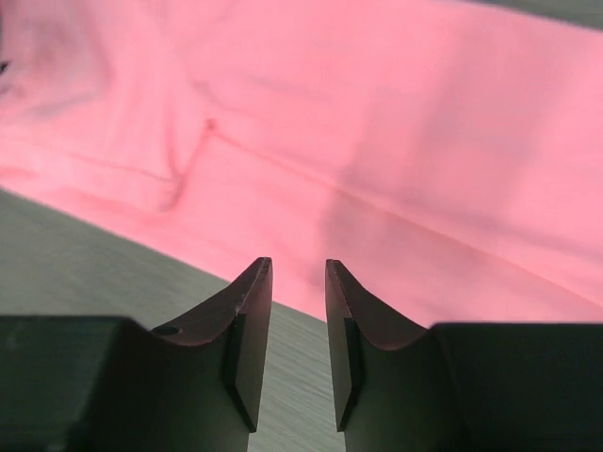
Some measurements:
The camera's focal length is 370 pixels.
**Question:** which is nearer, the spot at pixel [319, 369] or the spot at pixel [513, 317]
**Answer:** The spot at pixel [513, 317].

**Question:** How far back from the lens is the spot at pixel [33, 320]?
**Answer:** 3.6cm.

**Question:** Compute the depth of the spot at pixel [1, 306] in camera coordinates.
**Answer:** 31.6cm.

